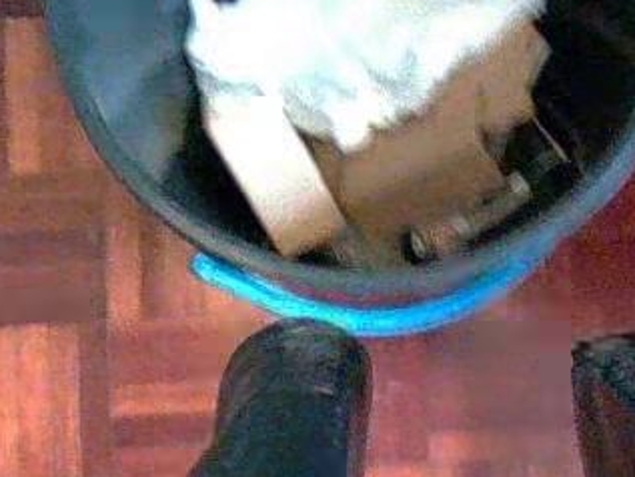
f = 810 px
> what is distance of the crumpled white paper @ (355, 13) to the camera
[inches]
Looks like 20.3 in.
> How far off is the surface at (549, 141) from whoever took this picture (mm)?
About 494 mm from the camera.
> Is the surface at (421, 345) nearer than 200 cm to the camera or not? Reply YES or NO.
YES
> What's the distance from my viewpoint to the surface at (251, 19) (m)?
Around 0.533 m.
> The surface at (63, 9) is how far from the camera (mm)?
About 423 mm from the camera.
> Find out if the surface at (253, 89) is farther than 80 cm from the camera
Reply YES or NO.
NO
